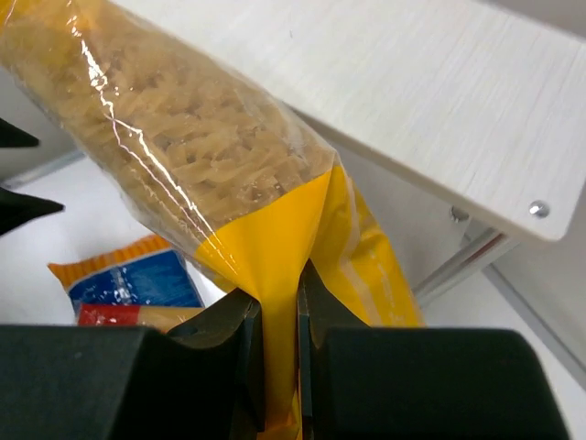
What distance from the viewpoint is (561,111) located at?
0.27m

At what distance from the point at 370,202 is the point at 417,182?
30.5 cm

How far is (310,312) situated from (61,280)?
53.8cm

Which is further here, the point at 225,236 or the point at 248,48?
the point at 248,48

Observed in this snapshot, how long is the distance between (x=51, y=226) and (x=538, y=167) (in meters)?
0.69

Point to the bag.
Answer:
(183,156)

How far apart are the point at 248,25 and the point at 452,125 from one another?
7.35 inches

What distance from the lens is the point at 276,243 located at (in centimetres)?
11.7

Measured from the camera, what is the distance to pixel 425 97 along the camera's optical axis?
0.27m

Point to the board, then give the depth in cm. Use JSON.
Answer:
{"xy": [439, 101], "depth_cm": 26.8}

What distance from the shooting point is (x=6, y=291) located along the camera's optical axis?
1.820 feet

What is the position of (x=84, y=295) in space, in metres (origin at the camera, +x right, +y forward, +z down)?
(-0.293, 0.482, 0.106)

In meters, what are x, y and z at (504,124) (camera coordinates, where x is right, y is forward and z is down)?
(0.148, 0.260, -0.068)

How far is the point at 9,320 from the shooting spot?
0.54 m

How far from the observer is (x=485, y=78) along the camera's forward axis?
27.9 centimetres

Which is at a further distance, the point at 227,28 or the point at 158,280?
the point at 158,280

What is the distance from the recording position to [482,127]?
25.8cm

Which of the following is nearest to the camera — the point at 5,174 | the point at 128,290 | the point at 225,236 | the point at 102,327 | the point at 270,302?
the point at 102,327

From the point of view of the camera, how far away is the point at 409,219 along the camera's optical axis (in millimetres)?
542
